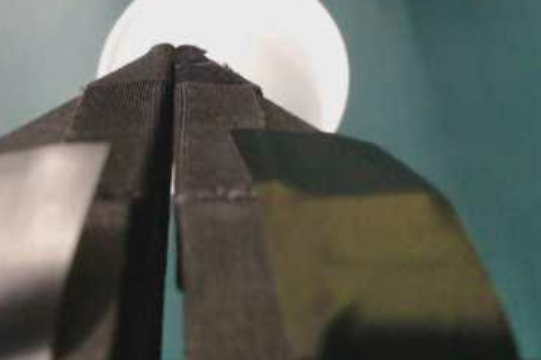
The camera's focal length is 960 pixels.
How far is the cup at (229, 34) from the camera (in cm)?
30.9
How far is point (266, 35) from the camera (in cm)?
32.7
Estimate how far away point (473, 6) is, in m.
0.364
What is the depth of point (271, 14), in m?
0.317
